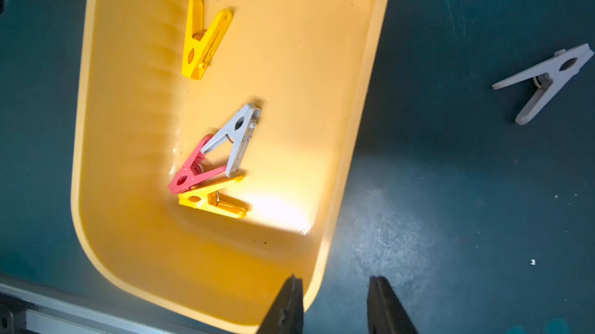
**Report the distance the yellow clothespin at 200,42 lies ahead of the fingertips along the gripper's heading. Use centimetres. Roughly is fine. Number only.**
15

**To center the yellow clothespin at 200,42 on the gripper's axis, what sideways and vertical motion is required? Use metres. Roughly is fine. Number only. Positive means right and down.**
-0.10, -0.07

